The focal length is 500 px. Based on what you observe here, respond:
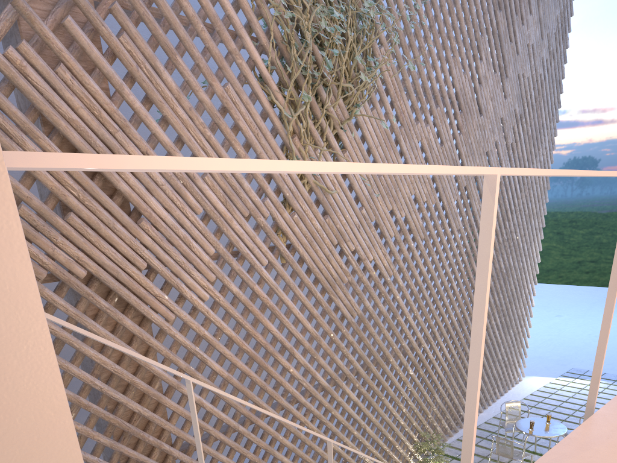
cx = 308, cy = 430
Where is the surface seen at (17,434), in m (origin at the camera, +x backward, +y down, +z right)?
(-0.21, 0.00, -0.12)

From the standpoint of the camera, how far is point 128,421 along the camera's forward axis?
1.91 m

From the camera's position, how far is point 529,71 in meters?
3.84

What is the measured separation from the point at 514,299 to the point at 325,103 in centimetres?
323

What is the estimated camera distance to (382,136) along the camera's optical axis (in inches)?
103

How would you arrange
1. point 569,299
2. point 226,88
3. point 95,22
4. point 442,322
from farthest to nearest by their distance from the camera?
point 569,299 → point 442,322 → point 226,88 → point 95,22

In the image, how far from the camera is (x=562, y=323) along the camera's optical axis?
797 cm

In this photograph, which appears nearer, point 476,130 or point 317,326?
point 317,326

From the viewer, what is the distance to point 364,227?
8.72 ft

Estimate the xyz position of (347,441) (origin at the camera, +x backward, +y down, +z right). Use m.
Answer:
(-3.00, 0.06, 0.24)

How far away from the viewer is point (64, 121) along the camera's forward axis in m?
1.43

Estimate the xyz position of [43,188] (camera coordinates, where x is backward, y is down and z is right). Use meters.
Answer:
(-1.58, -0.77, -0.85)

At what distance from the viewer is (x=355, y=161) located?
2476 millimetres

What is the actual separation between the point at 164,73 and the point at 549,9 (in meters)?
3.88

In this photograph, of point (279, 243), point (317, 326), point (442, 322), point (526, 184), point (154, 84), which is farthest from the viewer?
point (526, 184)

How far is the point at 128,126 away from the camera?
1.57m

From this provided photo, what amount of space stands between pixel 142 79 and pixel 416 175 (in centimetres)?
182

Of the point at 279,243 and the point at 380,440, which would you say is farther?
the point at 380,440

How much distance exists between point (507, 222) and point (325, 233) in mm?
2487

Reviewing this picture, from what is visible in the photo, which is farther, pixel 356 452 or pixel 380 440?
pixel 380 440

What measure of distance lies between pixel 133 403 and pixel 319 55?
1.69m

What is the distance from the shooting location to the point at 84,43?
1427 millimetres

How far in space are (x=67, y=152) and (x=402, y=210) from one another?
192 cm
